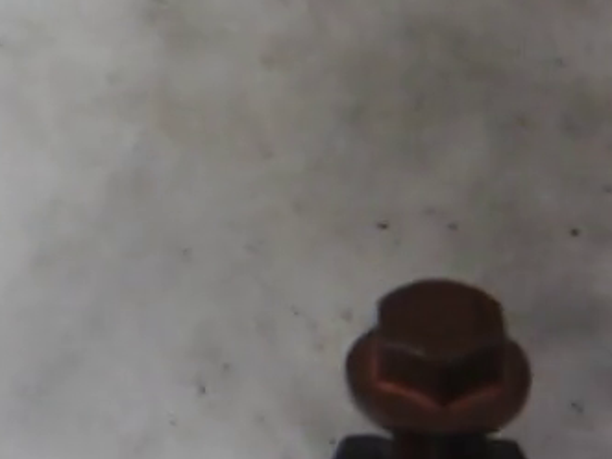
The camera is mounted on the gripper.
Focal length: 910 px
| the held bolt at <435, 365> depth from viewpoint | 8.7 cm |
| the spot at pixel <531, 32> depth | 11.8 cm |
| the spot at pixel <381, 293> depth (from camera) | 12.6 cm |
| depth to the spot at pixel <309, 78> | 12.4 cm |
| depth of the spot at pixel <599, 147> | 11.9 cm |
